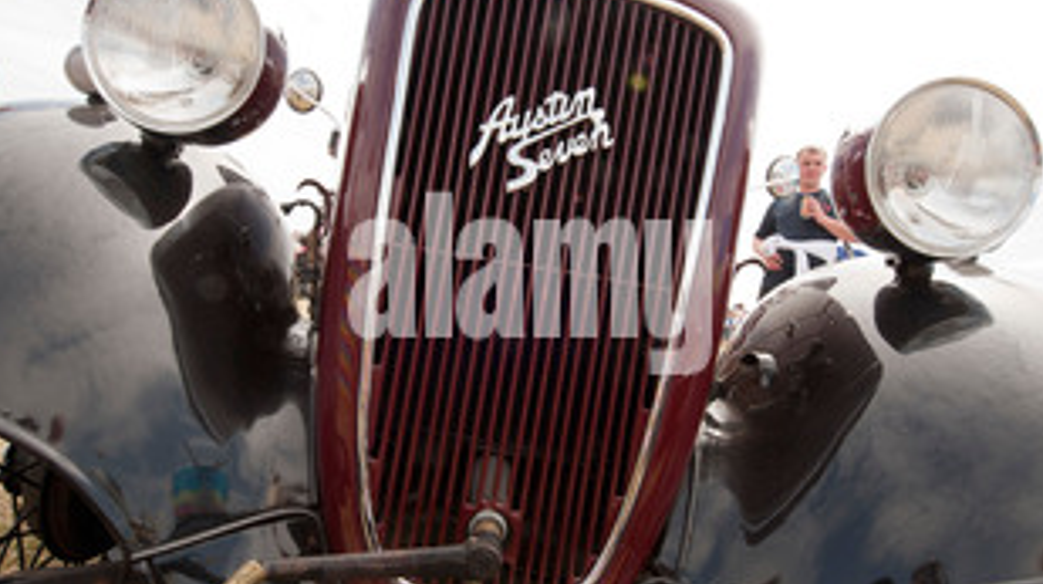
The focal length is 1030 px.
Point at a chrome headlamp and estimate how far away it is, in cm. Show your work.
Position in the image: (943, 173)
Endpoints: (842, 210), (1037, 136)
Size in pixels = √((1037 − 842)² + (210 − 136)²) = 209 px
Actual size ≈ 18.5 cm
Distance = focal length × actual size / size in pixels = 1030 × 18.5 / 209 = 91.2 cm
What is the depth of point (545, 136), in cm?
86.3
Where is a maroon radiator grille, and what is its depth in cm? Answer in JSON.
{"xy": [531, 268], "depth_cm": 86.7}
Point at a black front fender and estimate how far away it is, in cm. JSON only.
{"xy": [953, 457], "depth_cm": 81.0}
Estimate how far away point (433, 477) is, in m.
0.87
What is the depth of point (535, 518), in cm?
86.0
